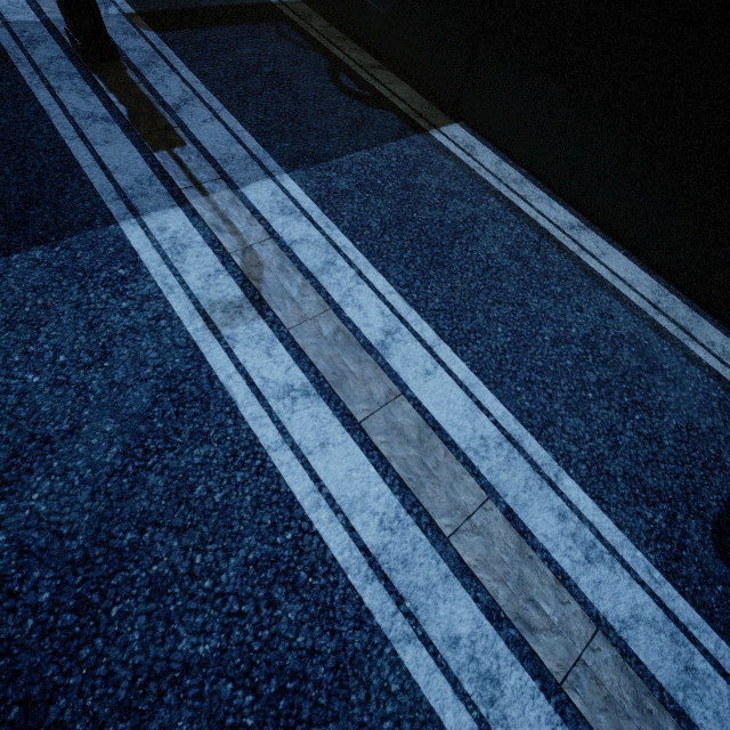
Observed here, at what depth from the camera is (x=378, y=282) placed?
441 cm

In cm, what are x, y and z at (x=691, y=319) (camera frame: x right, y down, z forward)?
(448, -62, 500)

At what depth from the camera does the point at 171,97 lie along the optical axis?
5.59 m

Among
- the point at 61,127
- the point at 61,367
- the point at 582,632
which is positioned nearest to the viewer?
the point at 582,632

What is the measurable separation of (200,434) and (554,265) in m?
4.94

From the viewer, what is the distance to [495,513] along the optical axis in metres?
3.27

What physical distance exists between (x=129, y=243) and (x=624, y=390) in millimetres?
5876

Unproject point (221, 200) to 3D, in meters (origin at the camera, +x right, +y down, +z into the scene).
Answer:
(-1.81, -2.09, 4.62)

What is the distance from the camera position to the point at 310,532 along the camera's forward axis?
2.97 meters

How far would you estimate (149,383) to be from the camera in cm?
336

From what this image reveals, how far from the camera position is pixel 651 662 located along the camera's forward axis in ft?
9.65

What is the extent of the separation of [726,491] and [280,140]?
278 inches

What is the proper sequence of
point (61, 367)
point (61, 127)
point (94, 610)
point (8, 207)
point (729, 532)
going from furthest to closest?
point (61, 127) → point (8, 207) → point (729, 532) → point (61, 367) → point (94, 610)

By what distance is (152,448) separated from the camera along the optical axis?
10.1 ft

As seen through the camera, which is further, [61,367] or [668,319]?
[668,319]

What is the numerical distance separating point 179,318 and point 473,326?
3235 millimetres

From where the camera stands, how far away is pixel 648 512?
139 inches

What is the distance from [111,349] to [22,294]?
111 cm

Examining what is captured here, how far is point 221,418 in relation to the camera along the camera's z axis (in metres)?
3.31

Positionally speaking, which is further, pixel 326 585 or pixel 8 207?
pixel 8 207

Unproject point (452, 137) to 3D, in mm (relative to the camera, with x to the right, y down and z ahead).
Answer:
(1508, -3933, 6309)

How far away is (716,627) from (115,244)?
6860 millimetres

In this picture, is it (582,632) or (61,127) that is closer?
(582,632)
